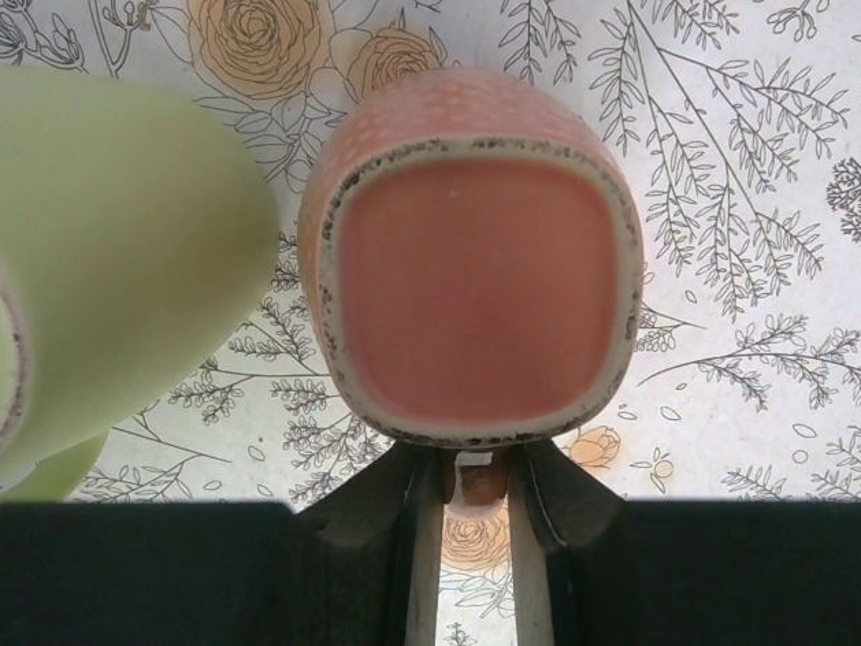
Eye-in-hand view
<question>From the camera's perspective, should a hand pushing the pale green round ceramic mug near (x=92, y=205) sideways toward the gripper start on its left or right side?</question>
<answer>left</answer>
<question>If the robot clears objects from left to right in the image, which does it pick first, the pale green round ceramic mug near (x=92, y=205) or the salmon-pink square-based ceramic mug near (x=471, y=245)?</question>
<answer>the pale green round ceramic mug</answer>
